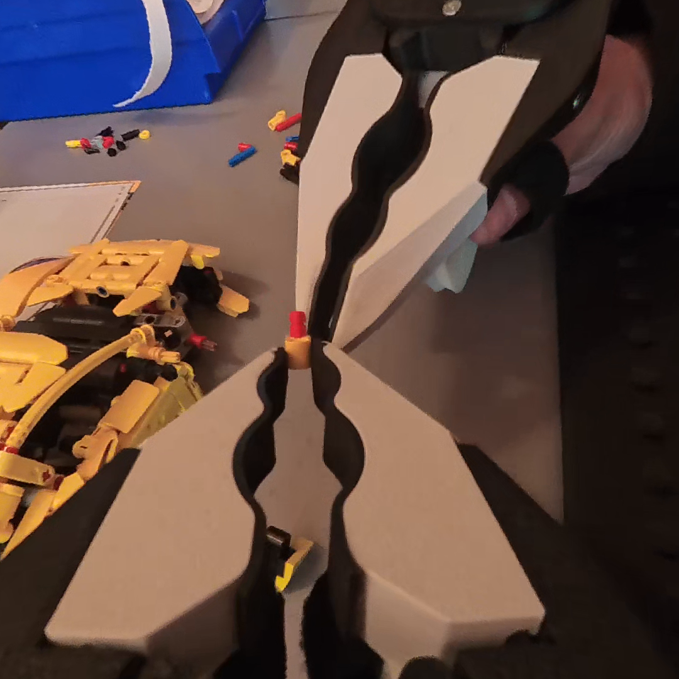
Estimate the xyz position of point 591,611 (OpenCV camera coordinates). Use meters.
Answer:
(0.033, 0.036, 0.065)

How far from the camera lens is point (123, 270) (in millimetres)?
260

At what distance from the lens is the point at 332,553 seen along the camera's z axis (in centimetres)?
8.1

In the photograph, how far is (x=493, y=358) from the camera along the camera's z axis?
24.3 centimetres

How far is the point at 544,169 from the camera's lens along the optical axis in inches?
6.74

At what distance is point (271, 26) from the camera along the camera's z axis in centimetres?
57.0

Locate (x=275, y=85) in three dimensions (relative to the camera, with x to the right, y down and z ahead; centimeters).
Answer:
(-5.9, -21.9, 47.3)

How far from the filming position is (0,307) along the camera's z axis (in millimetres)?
247

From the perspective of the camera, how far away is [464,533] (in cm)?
7.6

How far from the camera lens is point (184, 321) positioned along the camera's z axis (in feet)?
0.81

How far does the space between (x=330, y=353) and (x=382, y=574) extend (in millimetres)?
65

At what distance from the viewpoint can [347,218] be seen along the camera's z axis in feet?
0.54

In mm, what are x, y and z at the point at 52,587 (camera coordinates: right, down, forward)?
(-39, 34, 63)
